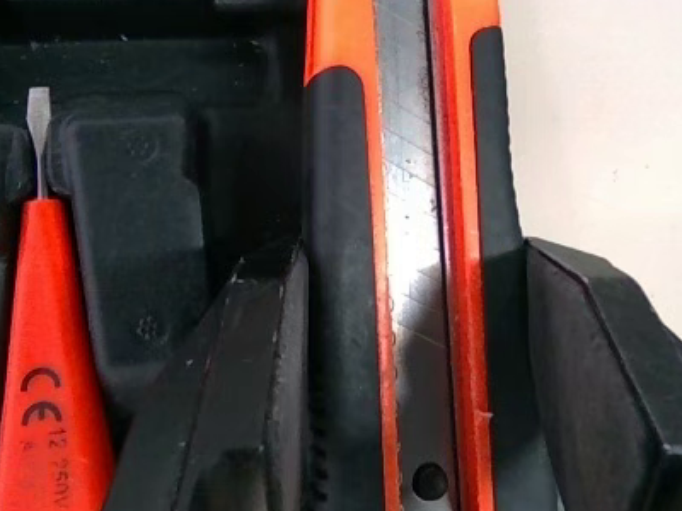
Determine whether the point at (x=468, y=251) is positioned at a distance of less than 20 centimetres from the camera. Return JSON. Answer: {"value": true}
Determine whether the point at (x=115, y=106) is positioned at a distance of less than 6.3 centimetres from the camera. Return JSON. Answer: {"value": false}
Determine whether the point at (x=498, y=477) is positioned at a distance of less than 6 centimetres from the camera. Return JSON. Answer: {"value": false}
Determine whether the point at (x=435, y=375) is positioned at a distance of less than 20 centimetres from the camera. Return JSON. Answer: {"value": true}
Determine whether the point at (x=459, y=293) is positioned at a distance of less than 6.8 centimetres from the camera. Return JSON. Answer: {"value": false}
